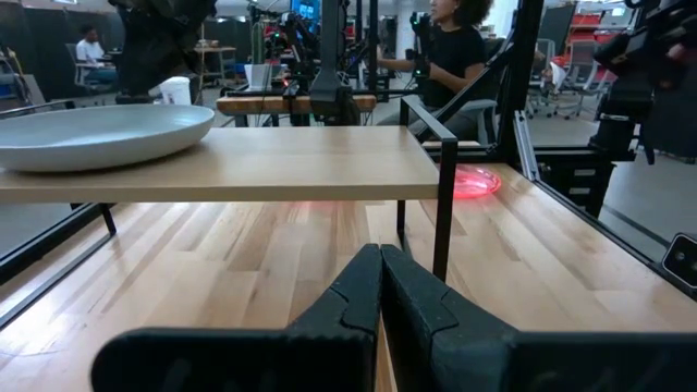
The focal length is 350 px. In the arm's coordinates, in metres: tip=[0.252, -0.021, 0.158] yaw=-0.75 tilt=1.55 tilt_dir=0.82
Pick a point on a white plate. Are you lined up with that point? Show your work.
White plate: at (33, 151)
Going straight down, the gripper lands: below the picture
Gap right in the picture ≈ -0.225 m
Gap up in the picture ≈ 0.136 m
Picture right, in the arm's axes = (cos(yaw), sin(yaw)) = (cos(-0.75), sin(-0.75)) = (0.732, -0.682)
Picture up, in the arm's axes = (-sin(yaw), cos(yaw)) = (0.682, 0.732)
Move = gap right · picture right + gap up · picture up = -0.225 · (0.732, -0.682) + 0.136 · (0.682, 0.732) = (-0.072, 0.253) m
Target = tip + move = (0.252, -0.021) + (-0.072, 0.253) = (0.180, 0.232) m
Length of the move = √((-0.072)² + 0.253²) = 0.263 m
Lined up (within 0.02 m)? 0.263 ≥ 0.02, so no
